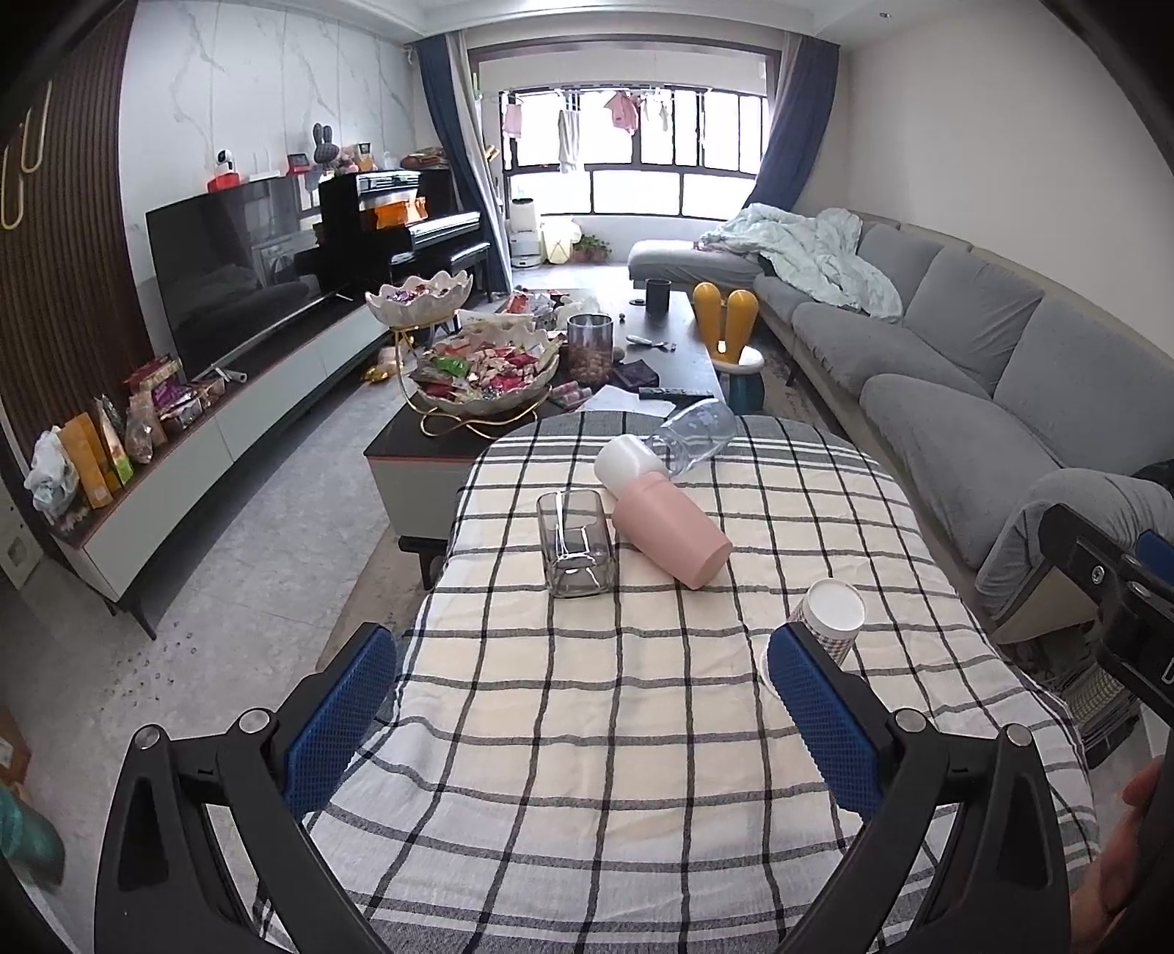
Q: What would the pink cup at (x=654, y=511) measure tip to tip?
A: ~119 mm
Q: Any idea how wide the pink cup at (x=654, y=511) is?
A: ~66 mm
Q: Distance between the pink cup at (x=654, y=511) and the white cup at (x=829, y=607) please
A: ~185 mm
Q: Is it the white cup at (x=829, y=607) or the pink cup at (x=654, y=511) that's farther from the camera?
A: The pink cup
